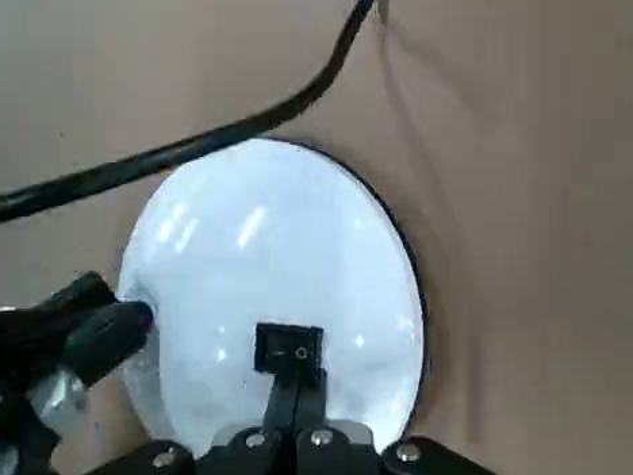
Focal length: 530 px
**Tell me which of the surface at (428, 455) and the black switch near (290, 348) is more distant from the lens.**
the black switch near (290, 348)

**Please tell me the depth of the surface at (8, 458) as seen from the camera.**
about 15.7 cm

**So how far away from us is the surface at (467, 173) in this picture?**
about 17.3 cm

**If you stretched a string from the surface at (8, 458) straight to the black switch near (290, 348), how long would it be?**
about 8.9 cm

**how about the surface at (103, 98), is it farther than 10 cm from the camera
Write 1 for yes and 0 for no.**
1

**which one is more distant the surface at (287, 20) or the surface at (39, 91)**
the surface at (39, 91)

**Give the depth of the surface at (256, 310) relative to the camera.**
about 19.9 cm

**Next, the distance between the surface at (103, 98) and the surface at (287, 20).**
about 10.6 cm

